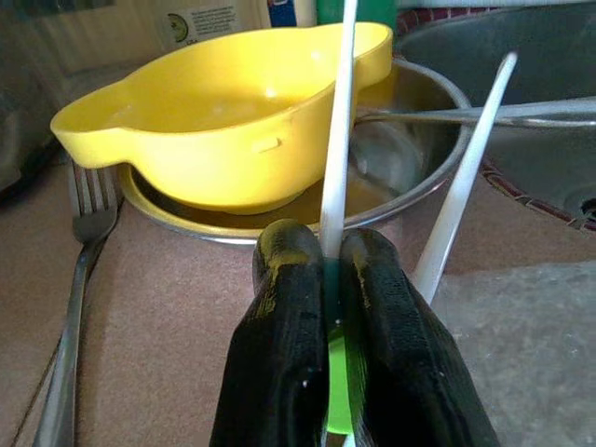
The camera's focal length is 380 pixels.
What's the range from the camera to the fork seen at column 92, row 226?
194 mm.
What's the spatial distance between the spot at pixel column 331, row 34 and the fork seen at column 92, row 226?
157 mm.
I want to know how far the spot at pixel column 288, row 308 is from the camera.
63 mm.
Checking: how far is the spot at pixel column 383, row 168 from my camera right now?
200 mm.
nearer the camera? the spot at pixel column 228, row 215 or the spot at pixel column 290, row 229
The spot at pixel column 290, row 229.
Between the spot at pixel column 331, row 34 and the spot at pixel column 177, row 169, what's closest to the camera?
The spot at pixel column 177, row 169.
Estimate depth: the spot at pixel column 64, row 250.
188 mm.
